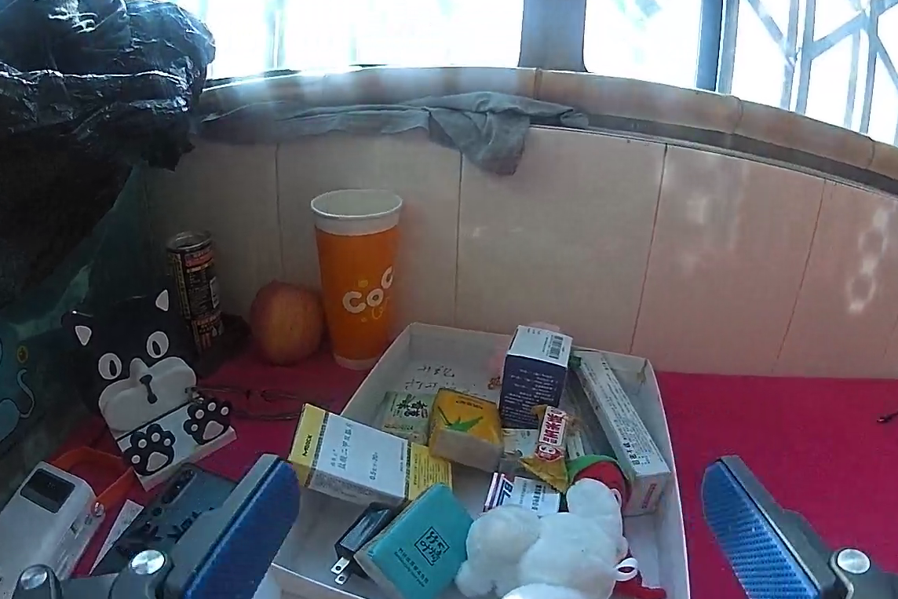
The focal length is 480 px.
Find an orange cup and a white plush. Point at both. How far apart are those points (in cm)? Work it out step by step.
Orange cup: at (355, 222), depth: about 39.4 cm
White plush: at (552, 569), depth: about 23.2 cm
Difference across the image: about 26.3 cm
Depth difference = 39.4 - 23.2 = 16.2 cm
Distance = sqrt(difference across the image^2 + depth difference^2) = sqrt(26.3^2 + 16.2^2) = 30.9 cm
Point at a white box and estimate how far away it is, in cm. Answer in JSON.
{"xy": [429, 356], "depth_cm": 50.3}
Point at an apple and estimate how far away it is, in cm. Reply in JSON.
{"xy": [286, 314], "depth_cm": 44.4}
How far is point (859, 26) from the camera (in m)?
0.53
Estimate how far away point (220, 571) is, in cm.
6.7
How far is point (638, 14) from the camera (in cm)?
51.7
